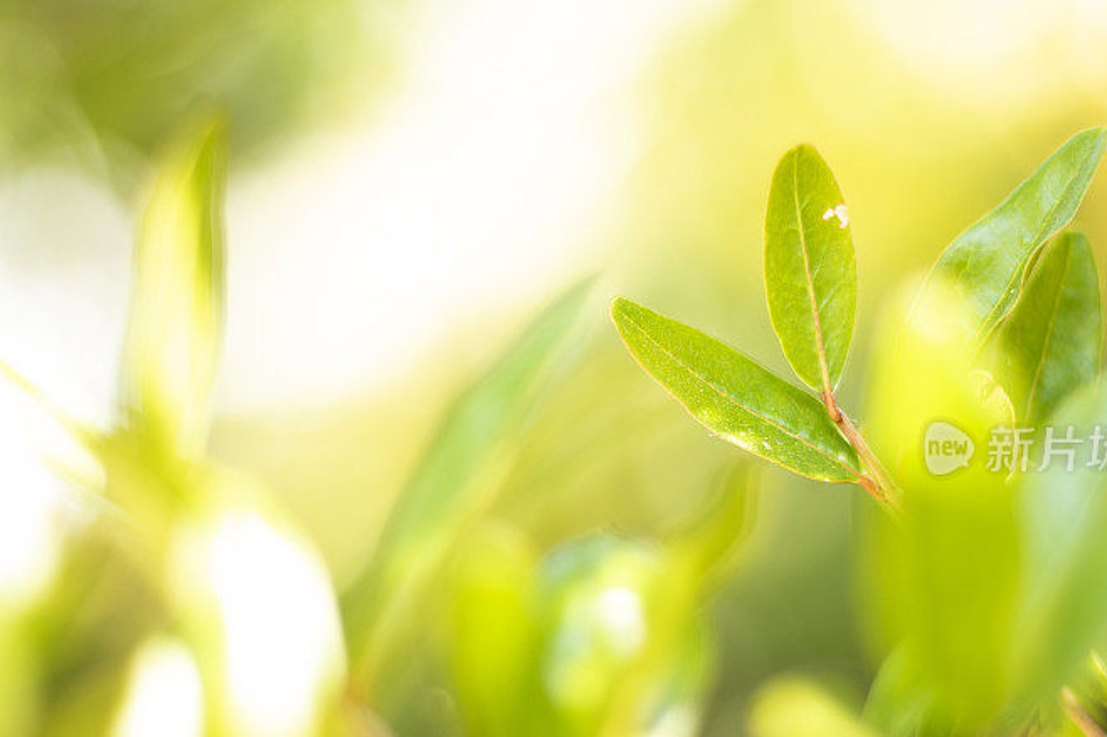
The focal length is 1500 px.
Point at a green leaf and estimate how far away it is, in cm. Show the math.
Position in the image: (460, 477)
Edges: (352, 645), (584, 281)
Span in the image = √((584 − 352)² + (645 − 281)²) = 432 px
Actual span ≈ 5.9 cm
Distance = focal length × actual span / span in the image = 1500 × 5.9 / 432 = 20.5 cm
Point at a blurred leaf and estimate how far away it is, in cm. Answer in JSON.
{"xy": [942, 537], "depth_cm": 12.8}
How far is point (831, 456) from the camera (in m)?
0.173
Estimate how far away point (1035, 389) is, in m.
0.188
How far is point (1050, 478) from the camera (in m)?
0.155
